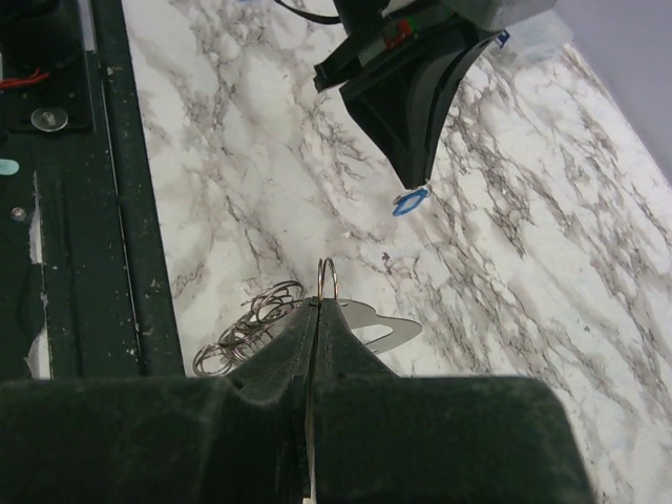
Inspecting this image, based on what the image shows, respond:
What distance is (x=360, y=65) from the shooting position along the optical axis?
0.774 ft

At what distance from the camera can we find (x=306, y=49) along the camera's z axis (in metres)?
0.525

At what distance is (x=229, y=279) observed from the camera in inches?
14.70

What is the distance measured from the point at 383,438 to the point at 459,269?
0.433m

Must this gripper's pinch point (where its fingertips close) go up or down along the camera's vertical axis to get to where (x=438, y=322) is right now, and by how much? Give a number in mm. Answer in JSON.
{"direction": "down", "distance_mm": 48}

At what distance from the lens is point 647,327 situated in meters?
0.482

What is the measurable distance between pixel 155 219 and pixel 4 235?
11.6cm

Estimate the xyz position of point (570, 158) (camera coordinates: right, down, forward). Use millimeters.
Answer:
(326, -137, 575)

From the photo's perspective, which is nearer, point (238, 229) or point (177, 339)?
point (177, 339)

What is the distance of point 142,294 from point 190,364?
7.5 centimetres

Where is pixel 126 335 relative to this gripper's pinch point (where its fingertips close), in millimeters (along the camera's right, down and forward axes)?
(-168, 46, 185)

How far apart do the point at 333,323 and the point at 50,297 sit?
316 mm

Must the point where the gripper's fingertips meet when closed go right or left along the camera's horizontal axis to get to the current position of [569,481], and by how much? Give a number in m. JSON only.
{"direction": "right", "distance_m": 0.022}

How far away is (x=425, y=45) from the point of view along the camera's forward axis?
19.8 centimetres

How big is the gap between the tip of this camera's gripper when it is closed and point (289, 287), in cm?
23.9

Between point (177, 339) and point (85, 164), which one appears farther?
point (85, 164)

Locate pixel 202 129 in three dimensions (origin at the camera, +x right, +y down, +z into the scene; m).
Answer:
(-0.145, -0.133, 0.433)

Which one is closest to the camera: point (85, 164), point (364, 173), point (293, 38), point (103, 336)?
point (103, 336)

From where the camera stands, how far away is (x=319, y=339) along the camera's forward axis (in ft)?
0.335

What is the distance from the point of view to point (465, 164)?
514 millimetres

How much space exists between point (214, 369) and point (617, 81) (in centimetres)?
75.3

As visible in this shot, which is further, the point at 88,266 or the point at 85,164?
the point at 85,164

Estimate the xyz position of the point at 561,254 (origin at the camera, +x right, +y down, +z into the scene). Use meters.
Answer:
(0.268, 0.000, 0.493)

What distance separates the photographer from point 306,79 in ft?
1.649

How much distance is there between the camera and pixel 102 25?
1.523 ft

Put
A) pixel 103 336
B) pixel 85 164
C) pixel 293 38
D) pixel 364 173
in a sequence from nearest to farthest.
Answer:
pixel 103 336 → pixel 85 164 → pixel 364 173 → pixel 293 38

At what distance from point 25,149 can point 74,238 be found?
3.98 inches
